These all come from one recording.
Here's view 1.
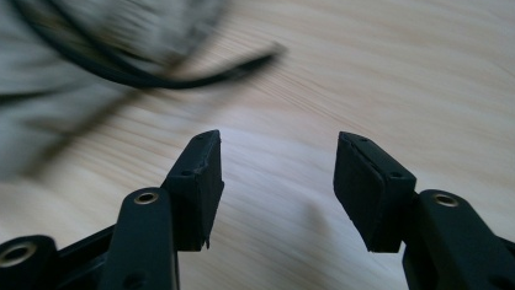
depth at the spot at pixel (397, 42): 19.5 centimeters
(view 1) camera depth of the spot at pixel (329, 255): 12.5 centimeters
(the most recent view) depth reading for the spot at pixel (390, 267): 12.2 centimeters
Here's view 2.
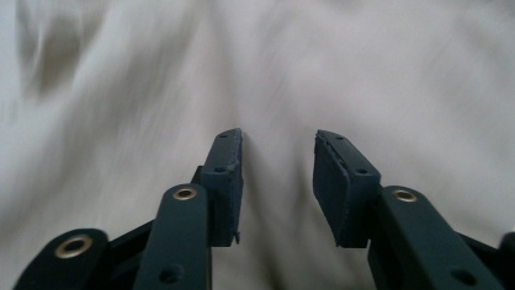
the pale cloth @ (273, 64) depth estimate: 15.8 centimeters
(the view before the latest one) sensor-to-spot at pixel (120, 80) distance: 18.1 centimeters
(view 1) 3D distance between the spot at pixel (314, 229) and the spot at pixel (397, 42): 15.3 centimeters
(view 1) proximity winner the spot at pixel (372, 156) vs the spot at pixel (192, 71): the spot at pixel (372, 156)
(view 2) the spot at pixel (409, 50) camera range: 16.4 centimeters
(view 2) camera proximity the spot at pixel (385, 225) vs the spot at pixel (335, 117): the spot at pixel (385, 225)
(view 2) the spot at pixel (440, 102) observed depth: 15.1 centimeters
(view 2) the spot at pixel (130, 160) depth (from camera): 14.2 centimeters
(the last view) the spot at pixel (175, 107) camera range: 15.1 centimeters
